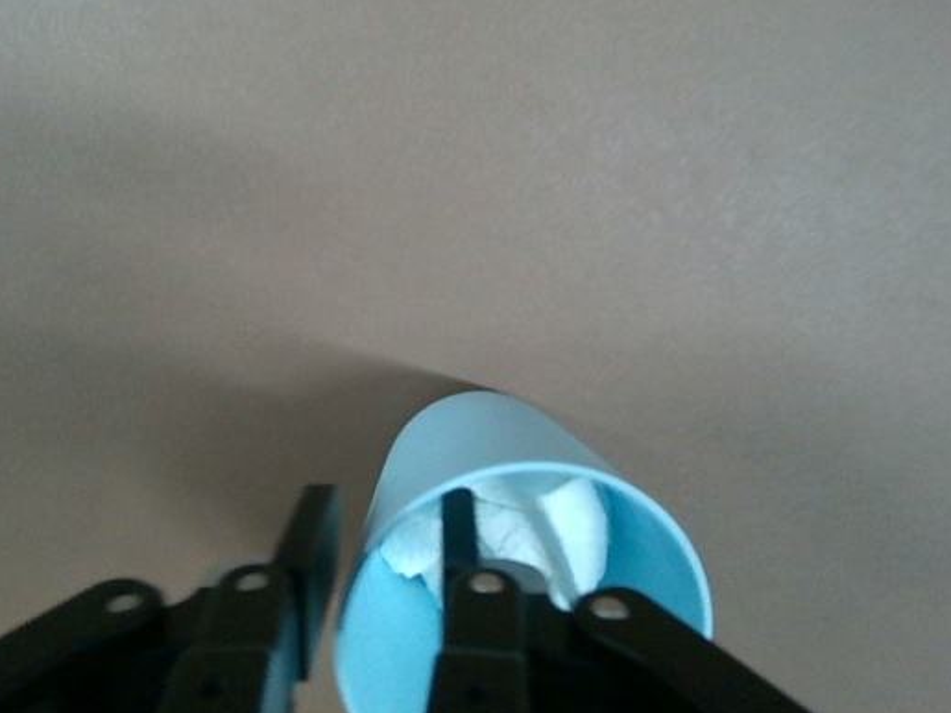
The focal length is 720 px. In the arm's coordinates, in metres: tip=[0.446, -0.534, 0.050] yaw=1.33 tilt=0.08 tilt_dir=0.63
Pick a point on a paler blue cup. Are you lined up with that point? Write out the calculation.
Paler blue cup: pixel (473, 435)
Going straight down, the gripper lands at: (388, 466)
Gap right in the picture ≈ 0.022 m
Gap up in the picture ≈ 0.025 m
Picture right, in the arm's axes = (cos(yaw), sin(yaw)) = (cos(1.33), sin(1.33)) = (0.238, 0.971)
Picture up, in the arm's axes = (-sin(yaw), cos(yaw)) = (-0.971, 0.238)
Move = gap right × picture right + gap up × picture up = 0.022 × (0.238, 0.971) + 0.025 × (-0.971, 0.238) = (-0.019, 0.027) m
Target = tip + move = (0.446, -0.534) + (-0.019, 0.027) = (0.427, -0.507) m
Distance to move = √((-0.019)² + 0.027²) = 0.033 m
Lined up (within 0.02 m)? 0.033 ≥ 0.02, so no
